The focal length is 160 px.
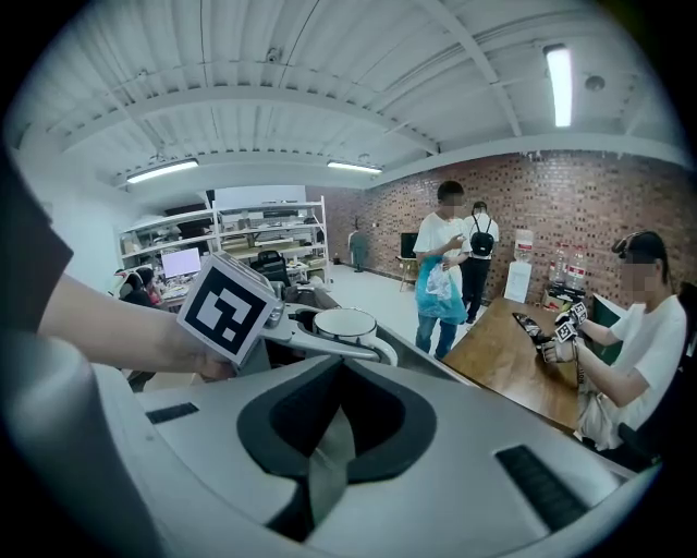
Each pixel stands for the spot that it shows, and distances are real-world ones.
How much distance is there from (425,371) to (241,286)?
22.9 centimetres

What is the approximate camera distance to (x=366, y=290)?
3.54 m

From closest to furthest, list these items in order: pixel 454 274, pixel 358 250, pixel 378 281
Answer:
pixel 454 274 → pixel 378 281 → pixel 358 250

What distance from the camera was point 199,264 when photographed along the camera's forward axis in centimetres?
194.3

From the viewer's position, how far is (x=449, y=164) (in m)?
2.25

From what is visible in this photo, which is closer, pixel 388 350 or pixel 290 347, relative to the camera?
pixel 290 347

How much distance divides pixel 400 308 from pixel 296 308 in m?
2.67

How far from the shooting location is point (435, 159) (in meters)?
2.44

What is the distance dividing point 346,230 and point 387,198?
2070 millimetres

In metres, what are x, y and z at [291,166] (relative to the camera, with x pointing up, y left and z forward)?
(2.321, 1.081, 2.923)

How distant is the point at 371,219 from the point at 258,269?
3.38 meters

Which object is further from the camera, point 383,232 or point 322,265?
point 383,232

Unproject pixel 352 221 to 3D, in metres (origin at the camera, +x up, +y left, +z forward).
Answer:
(1.842, -0.283, 5.170)

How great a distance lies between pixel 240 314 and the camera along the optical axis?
108 millimetres

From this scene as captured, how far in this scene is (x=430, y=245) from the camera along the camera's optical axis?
1063 millimetres

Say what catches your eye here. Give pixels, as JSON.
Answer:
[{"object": "cup", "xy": [343, 324]}]

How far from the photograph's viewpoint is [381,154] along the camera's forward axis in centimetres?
285.5

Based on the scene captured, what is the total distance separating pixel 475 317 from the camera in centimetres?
197.1
